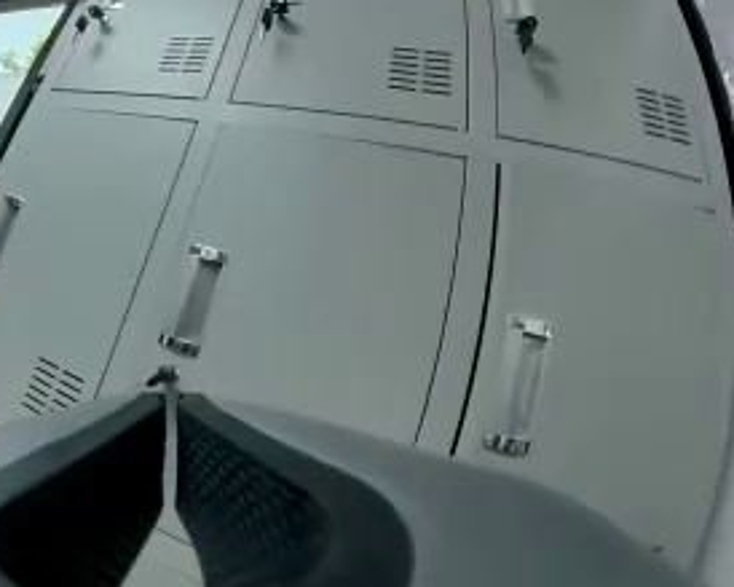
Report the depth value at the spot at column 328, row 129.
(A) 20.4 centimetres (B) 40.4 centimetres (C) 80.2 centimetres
(B) 40.4 centimetres
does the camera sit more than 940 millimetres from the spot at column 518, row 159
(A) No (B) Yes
(A) No
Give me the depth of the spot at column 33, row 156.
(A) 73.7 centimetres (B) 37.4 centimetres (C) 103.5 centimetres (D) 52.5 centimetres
(B) 37.4 centimetres
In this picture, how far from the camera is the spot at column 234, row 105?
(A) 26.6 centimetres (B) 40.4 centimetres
(B) 40.4 centimetres
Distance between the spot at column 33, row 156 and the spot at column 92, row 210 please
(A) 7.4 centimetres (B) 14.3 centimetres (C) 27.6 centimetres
(B) 14.3 centimetres
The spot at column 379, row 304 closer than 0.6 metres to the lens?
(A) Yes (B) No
(A) Yes
